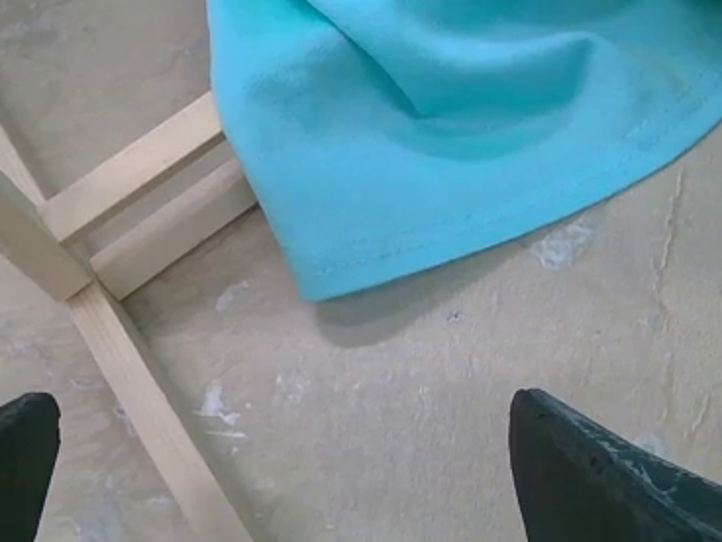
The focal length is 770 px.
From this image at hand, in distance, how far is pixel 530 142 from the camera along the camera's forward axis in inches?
9.87

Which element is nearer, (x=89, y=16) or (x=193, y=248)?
(x=193, y=248)

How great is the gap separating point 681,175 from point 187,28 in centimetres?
20.2

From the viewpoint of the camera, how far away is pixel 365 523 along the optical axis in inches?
8.17

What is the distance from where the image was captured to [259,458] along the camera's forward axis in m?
0.221

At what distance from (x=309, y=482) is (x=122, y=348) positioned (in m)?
0.067

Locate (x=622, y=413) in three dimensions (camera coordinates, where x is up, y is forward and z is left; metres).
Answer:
(-0.039, 0.210, -0.071)

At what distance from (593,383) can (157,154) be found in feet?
0.463

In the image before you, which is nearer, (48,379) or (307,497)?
(307,497)

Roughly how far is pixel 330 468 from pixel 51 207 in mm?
112

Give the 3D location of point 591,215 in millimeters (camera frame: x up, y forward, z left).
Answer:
(17, 241, -71)

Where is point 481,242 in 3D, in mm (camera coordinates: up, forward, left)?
(9, 238, -37)

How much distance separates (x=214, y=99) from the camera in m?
0.227

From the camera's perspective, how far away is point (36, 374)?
24.9 cm

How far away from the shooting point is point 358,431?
0.220 meters

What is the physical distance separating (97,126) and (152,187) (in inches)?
3.59

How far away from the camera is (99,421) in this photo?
0.776 feet

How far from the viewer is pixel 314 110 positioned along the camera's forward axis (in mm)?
232

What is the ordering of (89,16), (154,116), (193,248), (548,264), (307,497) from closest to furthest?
(307,497) < (548,264) < (193,248) < (154,116) < (89,16)

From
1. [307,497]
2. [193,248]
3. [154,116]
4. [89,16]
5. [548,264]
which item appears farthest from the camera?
[89,16]

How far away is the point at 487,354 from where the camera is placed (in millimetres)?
224

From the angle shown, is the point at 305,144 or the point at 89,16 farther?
the point at 89,16
